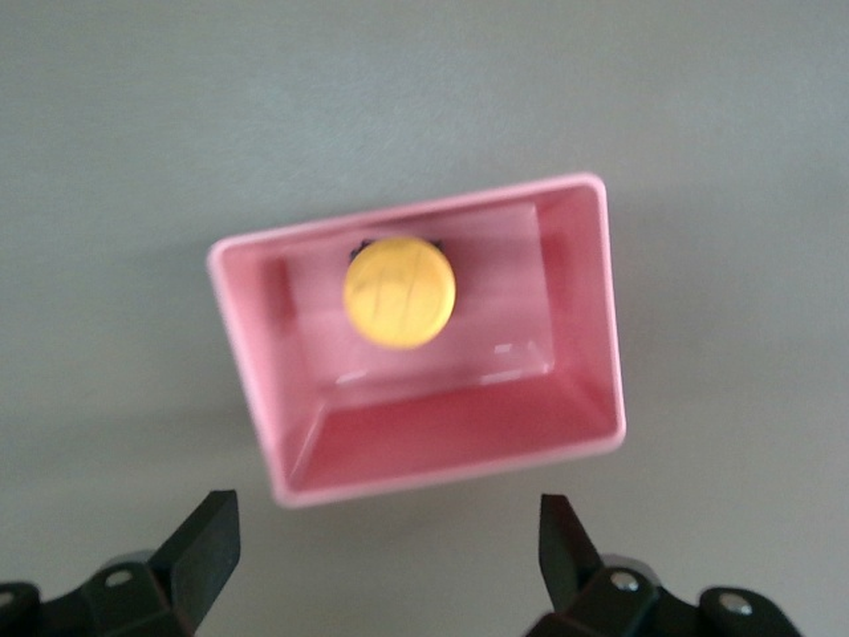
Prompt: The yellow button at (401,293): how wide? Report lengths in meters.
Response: About 0.039 meters, judging by the image.

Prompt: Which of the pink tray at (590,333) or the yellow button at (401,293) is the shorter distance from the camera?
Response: That would be the yellow button.

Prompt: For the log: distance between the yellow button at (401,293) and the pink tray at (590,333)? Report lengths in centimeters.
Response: Straight line: 9.3 centimeters.

